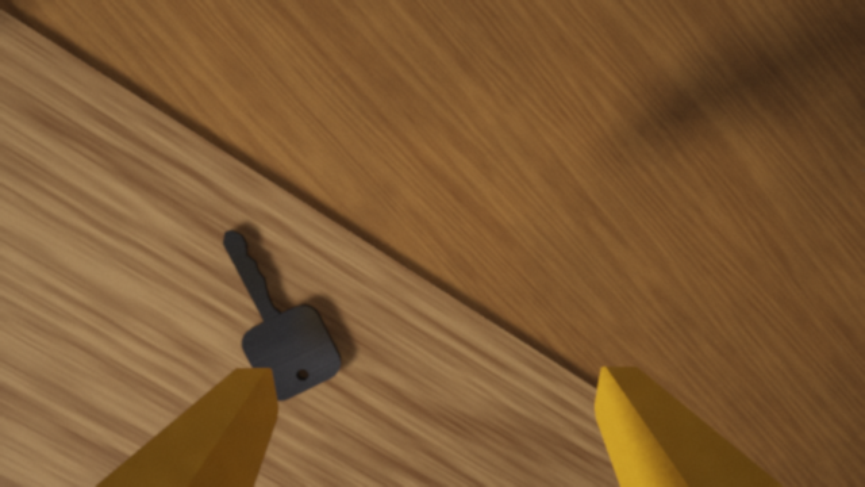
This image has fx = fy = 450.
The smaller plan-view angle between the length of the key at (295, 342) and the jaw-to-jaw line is 65°.
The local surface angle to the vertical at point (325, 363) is 90°.
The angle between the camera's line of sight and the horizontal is 84°.
